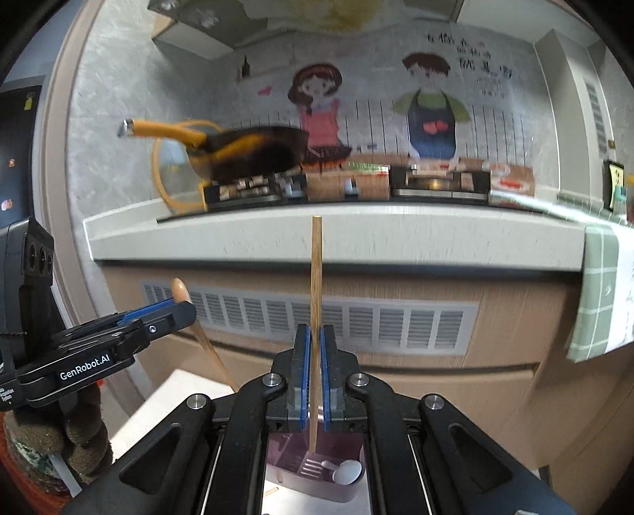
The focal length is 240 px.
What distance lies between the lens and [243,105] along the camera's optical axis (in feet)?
2.503

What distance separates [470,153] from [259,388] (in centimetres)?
85.8

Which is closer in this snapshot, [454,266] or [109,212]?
[454,266]

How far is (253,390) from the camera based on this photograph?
0.242ft

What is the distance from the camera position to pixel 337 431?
2.69 inches

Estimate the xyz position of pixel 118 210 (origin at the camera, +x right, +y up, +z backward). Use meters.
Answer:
(-0.548, 0.164, -0.499)

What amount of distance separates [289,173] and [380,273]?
0.405 metres

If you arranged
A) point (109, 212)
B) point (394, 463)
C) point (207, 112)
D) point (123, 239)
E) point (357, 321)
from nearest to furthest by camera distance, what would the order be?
point (394, 463), point (357, 321), point (123, 239), point (109, 212), point (207, 112)

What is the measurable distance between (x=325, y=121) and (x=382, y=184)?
0.296 meters

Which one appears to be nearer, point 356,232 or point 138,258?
point 356,232

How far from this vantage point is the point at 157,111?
0.551 meters

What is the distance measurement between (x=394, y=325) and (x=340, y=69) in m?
0.830

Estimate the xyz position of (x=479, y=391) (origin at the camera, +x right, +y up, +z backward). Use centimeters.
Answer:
(25.3, -19.0, -27.9)

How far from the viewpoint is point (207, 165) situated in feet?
1.543

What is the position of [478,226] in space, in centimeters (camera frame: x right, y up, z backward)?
(15.7, 4.1, -19.4)

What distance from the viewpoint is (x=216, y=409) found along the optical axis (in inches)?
2.71

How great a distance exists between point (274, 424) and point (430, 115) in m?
0.860

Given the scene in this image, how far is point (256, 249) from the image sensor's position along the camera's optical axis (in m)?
0.274

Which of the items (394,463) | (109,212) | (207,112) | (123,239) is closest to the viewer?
(394,463)

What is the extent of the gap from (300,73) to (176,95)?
45.9 centimetres

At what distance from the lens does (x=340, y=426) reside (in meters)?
0.068

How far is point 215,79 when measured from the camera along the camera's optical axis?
737 mm

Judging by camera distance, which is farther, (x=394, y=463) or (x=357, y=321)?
(x=357, y=321)
